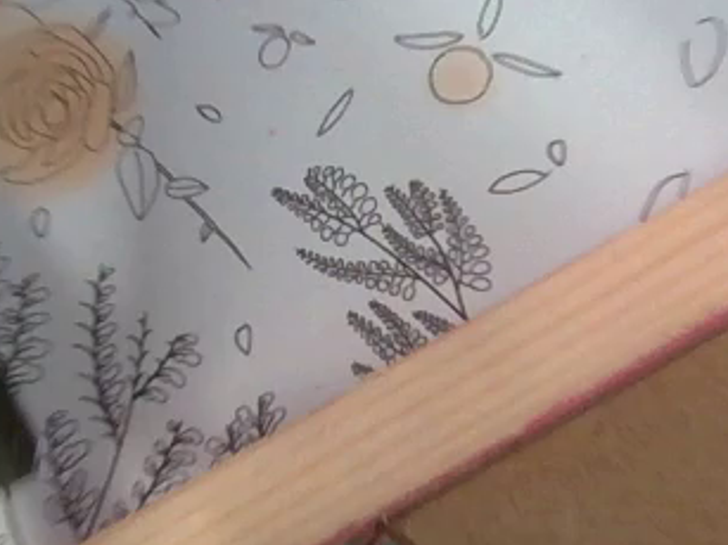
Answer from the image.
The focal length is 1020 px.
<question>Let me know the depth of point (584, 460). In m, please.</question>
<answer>0.12m</answer>
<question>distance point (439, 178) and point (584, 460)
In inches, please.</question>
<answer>2in</answer>
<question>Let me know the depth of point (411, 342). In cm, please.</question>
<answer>14cm</answer>
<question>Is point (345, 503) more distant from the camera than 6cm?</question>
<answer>yes</answer>
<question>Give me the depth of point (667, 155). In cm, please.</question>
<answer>14cm</answer>
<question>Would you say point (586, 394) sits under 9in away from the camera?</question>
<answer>yes</answer>
